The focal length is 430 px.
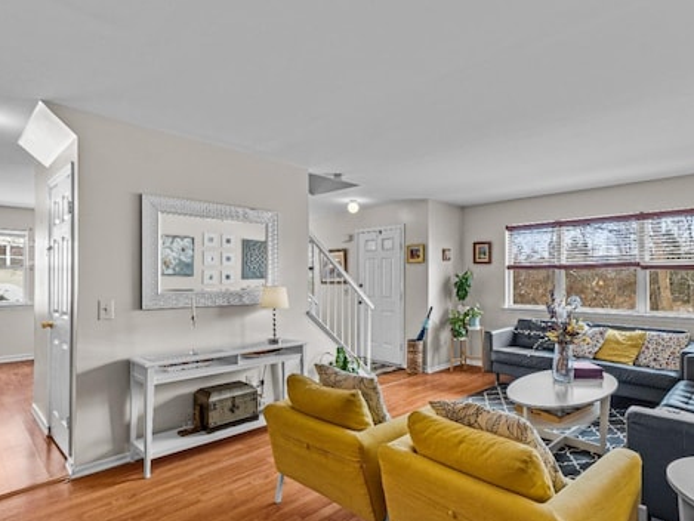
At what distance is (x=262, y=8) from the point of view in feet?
6.24

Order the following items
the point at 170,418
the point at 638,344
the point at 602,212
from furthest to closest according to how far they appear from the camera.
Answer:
the point at 602,212
the point at 638,344
the point at 170,418

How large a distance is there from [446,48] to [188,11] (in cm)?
119

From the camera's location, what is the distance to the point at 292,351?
13.0 feet

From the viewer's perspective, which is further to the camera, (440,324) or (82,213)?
(440,324)

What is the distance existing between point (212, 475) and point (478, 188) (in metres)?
4.22

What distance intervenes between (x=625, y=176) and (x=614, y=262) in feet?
3.41

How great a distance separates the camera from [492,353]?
5.03 metres

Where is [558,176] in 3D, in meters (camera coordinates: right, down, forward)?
(2.36, -0.92, 4.65)

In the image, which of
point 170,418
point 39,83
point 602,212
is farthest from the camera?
point 602,212

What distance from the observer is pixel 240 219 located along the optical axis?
3.95 metres

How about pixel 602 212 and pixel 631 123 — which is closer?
pixel 631 123

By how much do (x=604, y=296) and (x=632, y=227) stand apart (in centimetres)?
89

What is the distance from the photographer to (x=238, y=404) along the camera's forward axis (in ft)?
11.7

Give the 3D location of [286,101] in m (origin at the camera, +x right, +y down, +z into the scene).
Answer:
(-0.38, -1.03, 2.88)

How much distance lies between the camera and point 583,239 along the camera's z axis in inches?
209

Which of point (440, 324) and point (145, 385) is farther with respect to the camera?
point (440, 324)

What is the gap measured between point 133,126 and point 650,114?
3710 mm

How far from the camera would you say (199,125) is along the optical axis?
3.35m

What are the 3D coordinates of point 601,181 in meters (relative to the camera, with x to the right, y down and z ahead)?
(2.96, -0.91, 4.81)

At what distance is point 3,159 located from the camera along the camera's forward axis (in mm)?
4463

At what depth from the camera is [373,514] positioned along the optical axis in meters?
1.95

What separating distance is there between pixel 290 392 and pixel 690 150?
395 cm
